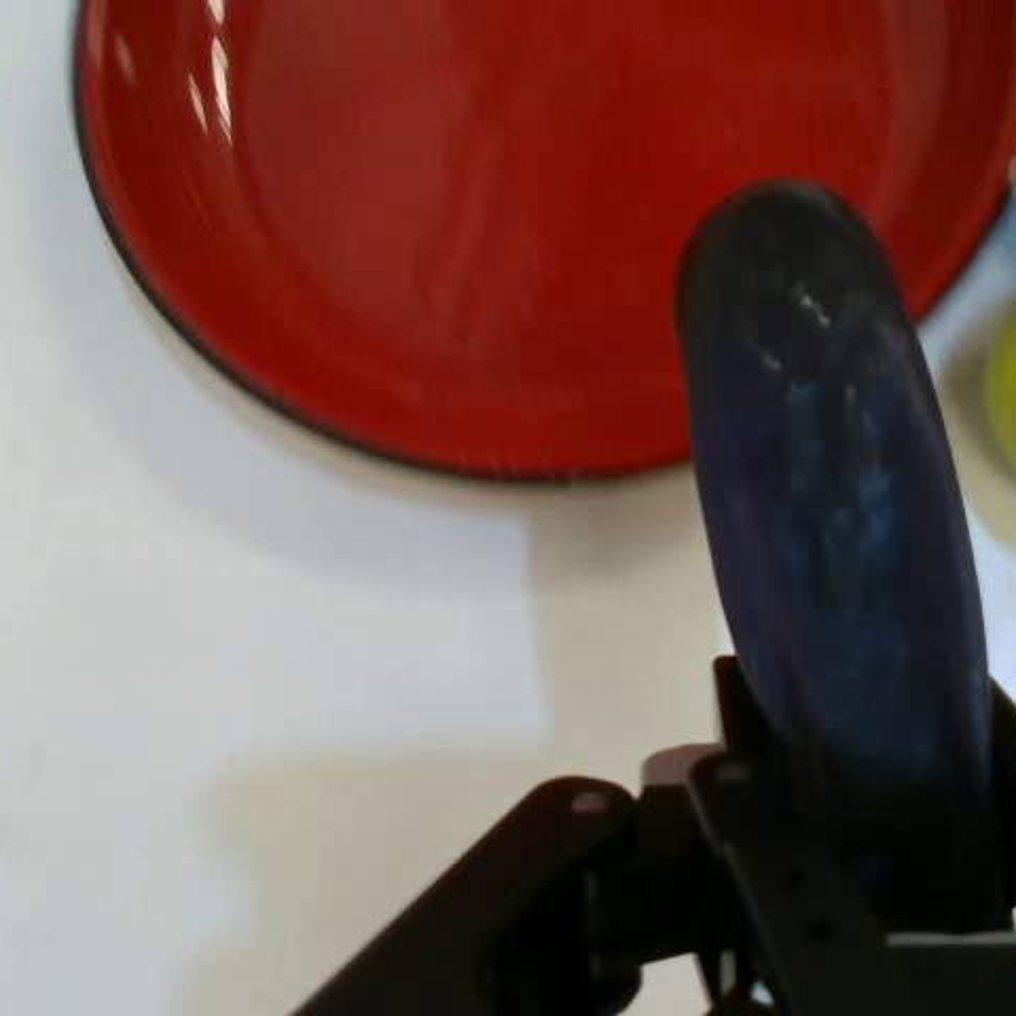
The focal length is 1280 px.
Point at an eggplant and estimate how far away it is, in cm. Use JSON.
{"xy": [822, 456], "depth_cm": 14.6}
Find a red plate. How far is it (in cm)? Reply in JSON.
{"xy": [413, 212], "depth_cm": 35.1}
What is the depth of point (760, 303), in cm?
15.1
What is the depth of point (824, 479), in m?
0.146
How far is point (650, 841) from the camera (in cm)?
13.7
